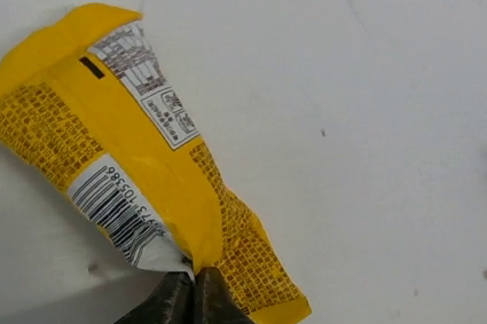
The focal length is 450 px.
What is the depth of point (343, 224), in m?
0.195
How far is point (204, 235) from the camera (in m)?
0.134
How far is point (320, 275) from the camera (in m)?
0.187
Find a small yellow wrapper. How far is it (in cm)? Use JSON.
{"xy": [131, 155], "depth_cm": 12.3}
